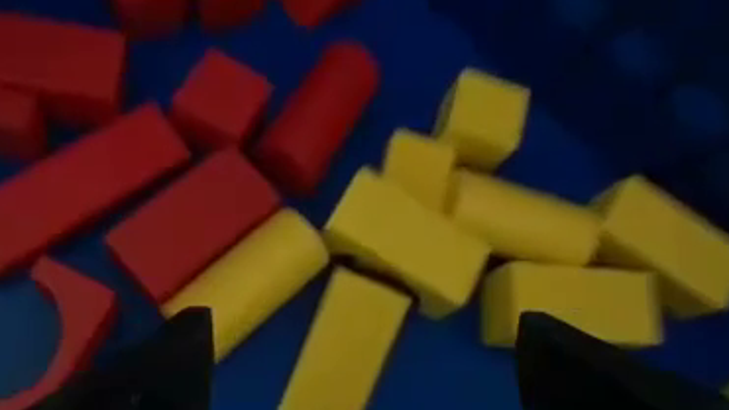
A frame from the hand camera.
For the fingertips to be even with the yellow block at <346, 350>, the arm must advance 4.4 in.
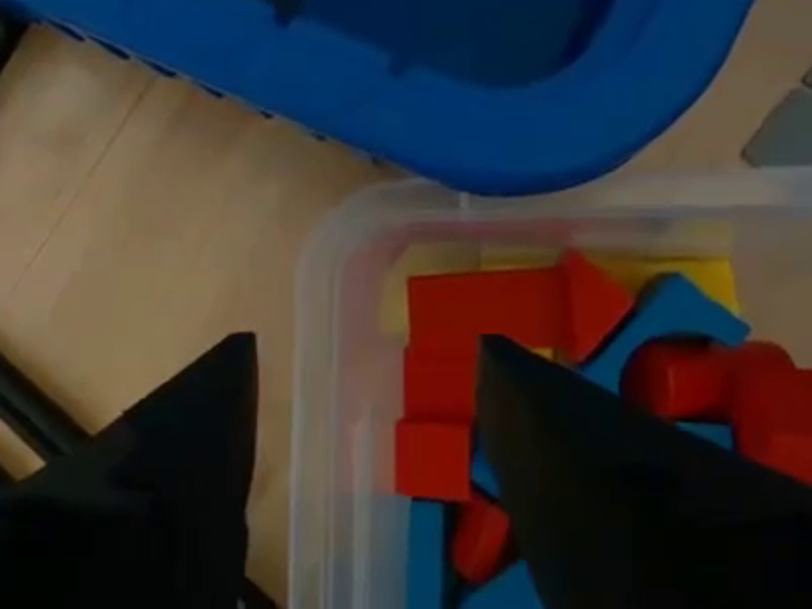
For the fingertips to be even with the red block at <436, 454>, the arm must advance 4.1 in.
